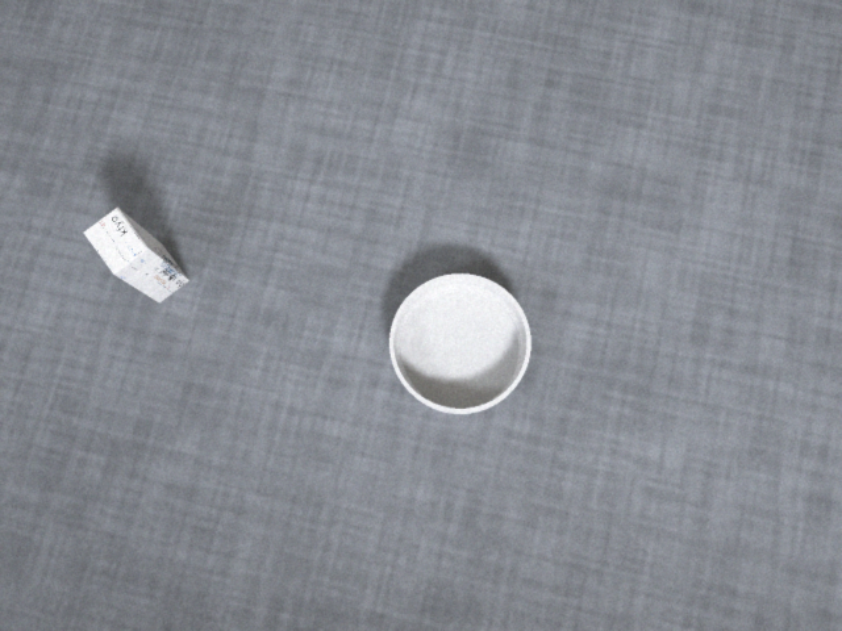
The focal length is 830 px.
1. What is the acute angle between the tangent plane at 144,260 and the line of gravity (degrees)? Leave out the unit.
1
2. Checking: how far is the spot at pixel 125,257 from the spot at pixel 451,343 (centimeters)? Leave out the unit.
16.4
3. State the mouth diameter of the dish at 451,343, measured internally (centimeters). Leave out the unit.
6.5
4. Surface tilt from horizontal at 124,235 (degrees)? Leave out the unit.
0
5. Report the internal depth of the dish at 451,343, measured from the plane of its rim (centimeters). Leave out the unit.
2.1
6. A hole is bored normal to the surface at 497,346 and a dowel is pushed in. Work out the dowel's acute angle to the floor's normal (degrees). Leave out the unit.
0
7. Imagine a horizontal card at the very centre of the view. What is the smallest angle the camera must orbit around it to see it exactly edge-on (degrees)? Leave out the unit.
77
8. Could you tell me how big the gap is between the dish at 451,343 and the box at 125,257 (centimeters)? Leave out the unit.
11.6
